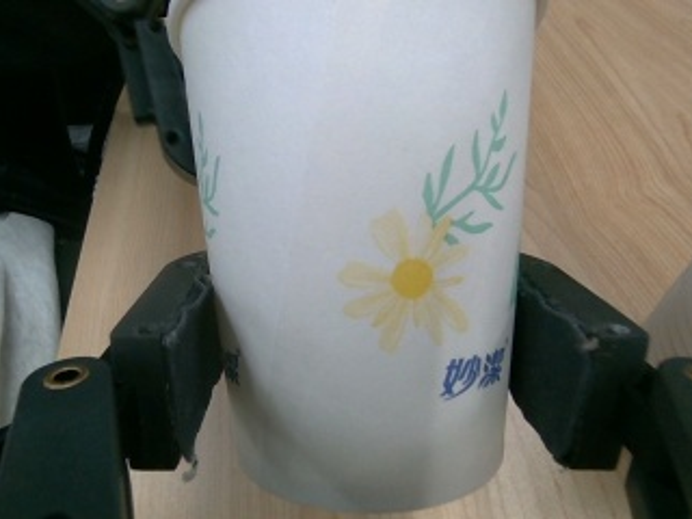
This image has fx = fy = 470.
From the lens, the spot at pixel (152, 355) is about 2.5 inches away.
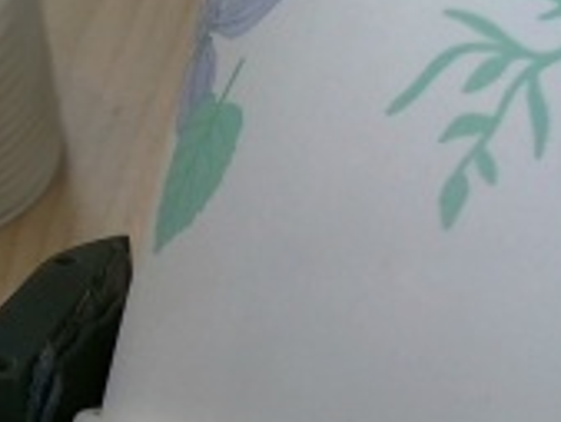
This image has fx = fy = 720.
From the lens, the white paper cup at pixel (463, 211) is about 2.4 inches away.
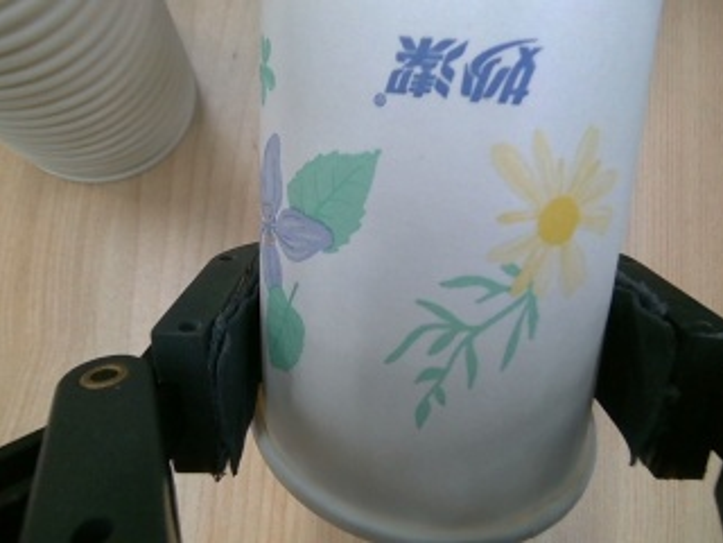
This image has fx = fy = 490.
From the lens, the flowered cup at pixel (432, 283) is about 2.5 inches away.
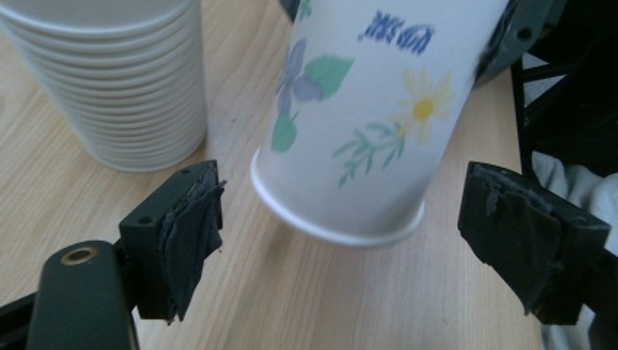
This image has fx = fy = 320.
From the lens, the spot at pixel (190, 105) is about 6.4 inches away.
